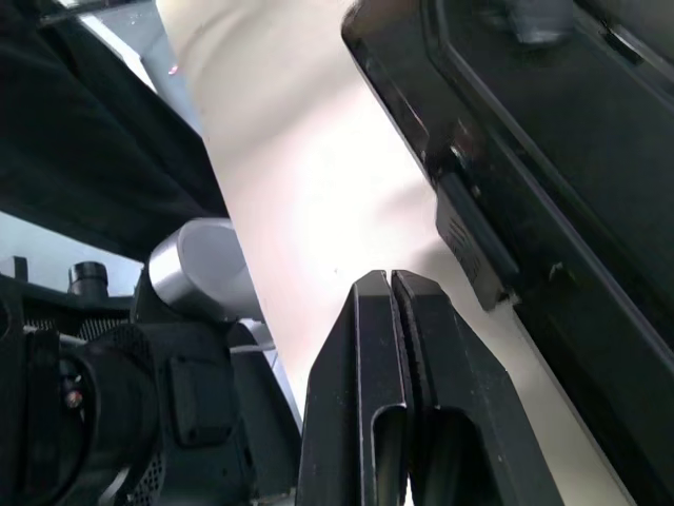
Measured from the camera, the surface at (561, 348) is 3.1 inches away.
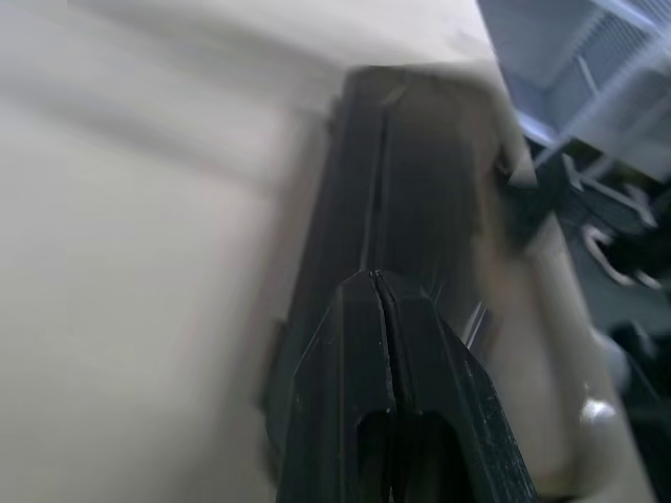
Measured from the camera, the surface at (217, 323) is 5.0 inches away.
